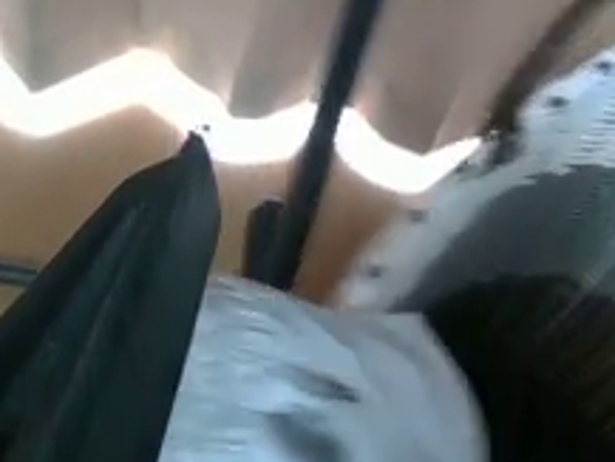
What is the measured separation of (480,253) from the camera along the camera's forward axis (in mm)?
671

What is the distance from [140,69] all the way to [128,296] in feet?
2.297

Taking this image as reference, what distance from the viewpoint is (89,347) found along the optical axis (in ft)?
0.390

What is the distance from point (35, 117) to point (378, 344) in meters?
0.537

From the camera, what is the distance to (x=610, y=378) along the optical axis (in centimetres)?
72.1

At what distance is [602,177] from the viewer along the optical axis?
1.986ft

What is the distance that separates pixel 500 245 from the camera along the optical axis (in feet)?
2.171

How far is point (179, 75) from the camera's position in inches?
32.15

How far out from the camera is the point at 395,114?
0.865 metres

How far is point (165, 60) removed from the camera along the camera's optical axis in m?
0.804

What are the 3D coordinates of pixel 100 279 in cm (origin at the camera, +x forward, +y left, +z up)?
(13.0, 2.6, -0.6)

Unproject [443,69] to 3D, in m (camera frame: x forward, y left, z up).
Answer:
(0.808, -0.121, 0.142)

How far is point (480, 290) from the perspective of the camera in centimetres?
70.0

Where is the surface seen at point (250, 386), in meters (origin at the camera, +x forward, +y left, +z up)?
(0.312, 0.017, -0.051)
